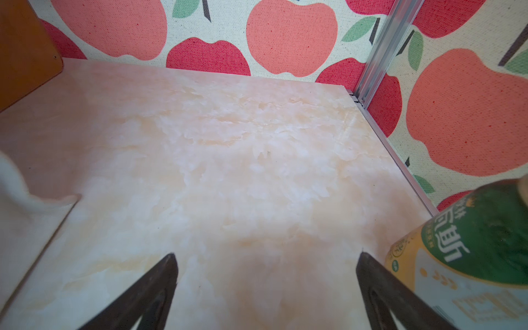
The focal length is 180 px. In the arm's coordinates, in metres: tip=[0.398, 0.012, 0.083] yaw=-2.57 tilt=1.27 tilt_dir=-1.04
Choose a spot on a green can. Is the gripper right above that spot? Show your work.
Green can: at (471, 257)
Spot straight below the gripper: (255, 298)
Gap right in the picture: about 0.113 m
Gap up in the picture: about 0.006 m
Picture right, in the arm's axes = (cos(yaw), sin(yaw)) = (cos(-2.57), sin(-2.57)) = (-0.841, -0.541)
Picture up, in the arm's axes = (-sin(yaw), cos(yaw)) = (0.541, -0.841)
Move = gap right * picture right + gap up * picture up = 0.113 * (-0.841, -0.541) + 0.006 * (0.541, -0.841) = (-0.092, -0.066) m
New position = tip + move = (0.398, 0.012) + (-0.092, -0.066) = (0.306, -0.054) m
Length of the move = sqrt((-0.092)^2 + (-0.066)^2) = 0.113 m
Lined up (within 0.02 m)? 0.113 >= 0.02, so no
